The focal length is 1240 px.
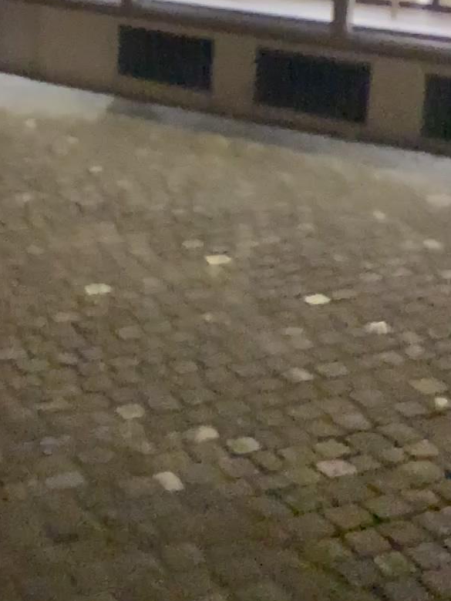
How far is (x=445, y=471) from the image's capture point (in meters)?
3.00

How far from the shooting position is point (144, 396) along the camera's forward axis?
3.35m

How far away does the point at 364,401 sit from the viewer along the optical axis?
335 cm

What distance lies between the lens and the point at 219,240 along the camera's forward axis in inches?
180

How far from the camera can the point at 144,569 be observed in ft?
8.40
